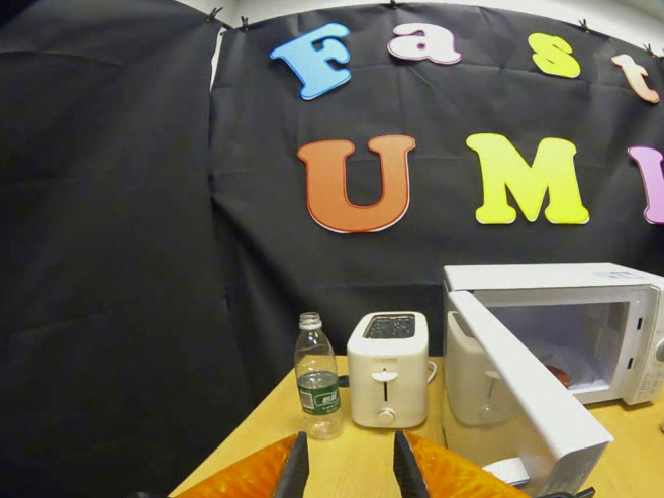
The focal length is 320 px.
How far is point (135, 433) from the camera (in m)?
0.559
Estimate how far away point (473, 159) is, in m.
0.747
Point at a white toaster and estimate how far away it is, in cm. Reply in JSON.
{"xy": [390, 336], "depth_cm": 47.0}
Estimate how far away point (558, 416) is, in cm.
12.4
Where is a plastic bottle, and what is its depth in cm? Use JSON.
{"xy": [313, 354], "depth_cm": 41.5}
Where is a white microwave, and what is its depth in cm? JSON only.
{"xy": [561, 328], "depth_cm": 55.9}
